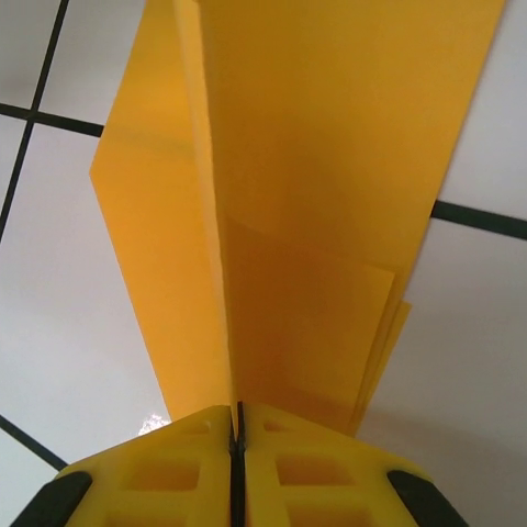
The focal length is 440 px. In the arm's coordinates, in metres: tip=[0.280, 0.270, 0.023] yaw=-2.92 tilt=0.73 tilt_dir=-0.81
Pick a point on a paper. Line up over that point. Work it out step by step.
Paper: pixel (317, 165)
Spot straight below the gripper: (260, 417)
Offset right in the image ~ 0.018 m
Offset up in the image ~ 0.060 m
Image right, in the arm's axes = (cos(yaw), sin(yaw)) = (cos(-2.92), sin(-2.92)) = (-0.976, -0.220)
Image up, in the arm's axes = (-sin(yaw), cos(yaw)) = (0.220, -0.976)
Move = offset right * image right + offset up * image up = 0.018 * (-0.976, -0.220) + 0.060 * (0.220, -0.976) = (-0.004, -0.063) m
Goal = tip + move = (0.280, 0.270) + (-0.004, -0.063) = (0.276, 0.207) m
Length of the move = sqrt((-0.004)**2 + (-0.063)**2) = 0.063 m
Lined up already (within 0.02 m)? 0.063 >= 0.02, so no
